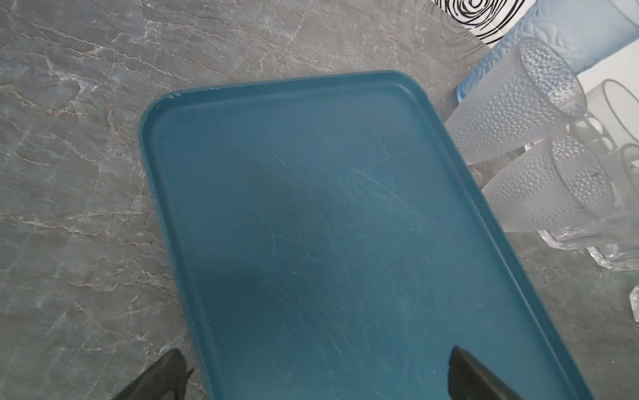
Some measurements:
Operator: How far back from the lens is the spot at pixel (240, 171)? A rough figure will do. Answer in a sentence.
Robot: From the lens, the spot at pixel (240, 171) is about 0.21 m away.
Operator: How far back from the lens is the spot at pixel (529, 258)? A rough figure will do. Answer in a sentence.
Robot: From the lens, the spot at pixel (529, 258) is about 0.29 m away.
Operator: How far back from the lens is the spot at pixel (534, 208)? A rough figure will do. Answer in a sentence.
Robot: From the lens, the spot at pixel (534, 208) is about 0.24 m away.
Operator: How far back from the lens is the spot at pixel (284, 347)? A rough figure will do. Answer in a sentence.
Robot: From the lens, the spot at pixel (284, 347) is about 0.18 m away.
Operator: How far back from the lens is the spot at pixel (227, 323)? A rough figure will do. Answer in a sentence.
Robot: From the lens, the spot at pixel (227, 323) is about 0.17 m away.
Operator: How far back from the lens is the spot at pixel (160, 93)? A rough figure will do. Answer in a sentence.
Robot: From the lens, the spot at pixel (160, 93) is about 0.21 m away.
